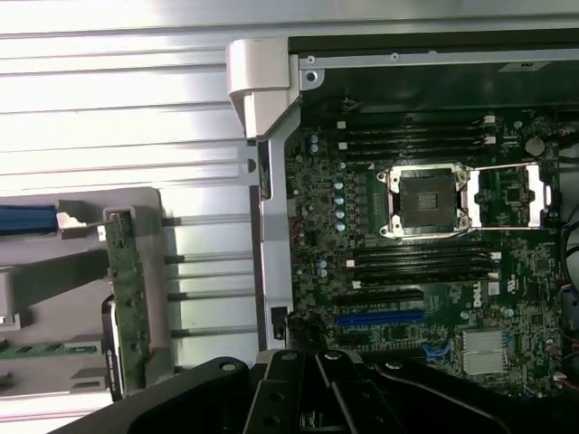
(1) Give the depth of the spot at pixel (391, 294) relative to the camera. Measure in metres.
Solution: 0.362
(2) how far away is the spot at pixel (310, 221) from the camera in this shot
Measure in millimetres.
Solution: 359
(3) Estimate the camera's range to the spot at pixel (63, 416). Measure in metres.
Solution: 0.379
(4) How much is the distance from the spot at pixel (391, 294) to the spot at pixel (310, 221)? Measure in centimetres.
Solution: 11.1
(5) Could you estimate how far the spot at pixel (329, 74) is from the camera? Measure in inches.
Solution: 8.7
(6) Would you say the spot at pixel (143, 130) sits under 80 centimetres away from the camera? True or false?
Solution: True
